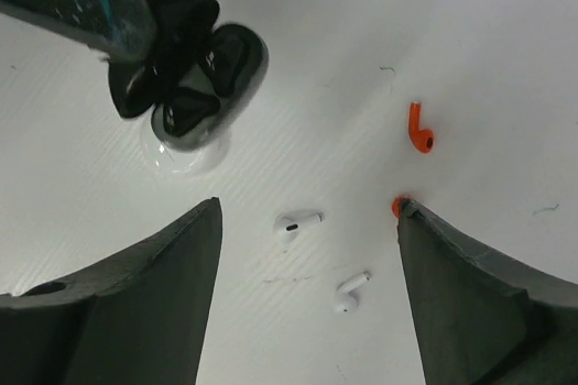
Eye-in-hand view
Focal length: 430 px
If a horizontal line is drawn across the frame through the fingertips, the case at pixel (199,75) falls above it.
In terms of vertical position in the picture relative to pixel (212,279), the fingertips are further up.
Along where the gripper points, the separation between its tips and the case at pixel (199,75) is 2.7 cm.
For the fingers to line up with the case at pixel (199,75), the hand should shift 3.5 cm to the left.
